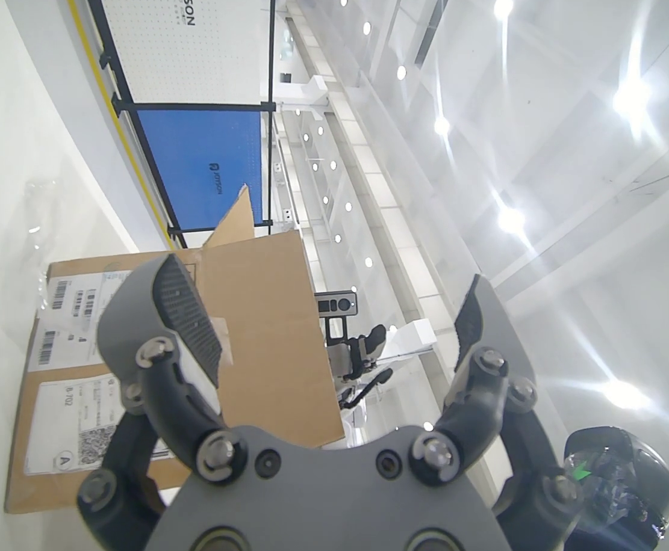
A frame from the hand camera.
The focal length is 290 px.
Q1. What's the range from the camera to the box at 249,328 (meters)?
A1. 0.302 meters

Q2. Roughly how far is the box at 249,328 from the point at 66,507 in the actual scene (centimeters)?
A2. 19.6 centimeters

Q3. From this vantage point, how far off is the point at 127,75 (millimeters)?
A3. 1814 millimeters

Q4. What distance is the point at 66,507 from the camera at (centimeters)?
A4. 20.4 centimeters

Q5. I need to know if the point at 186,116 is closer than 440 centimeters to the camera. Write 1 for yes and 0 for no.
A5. 1

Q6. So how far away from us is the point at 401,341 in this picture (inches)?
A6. 326.3 inches

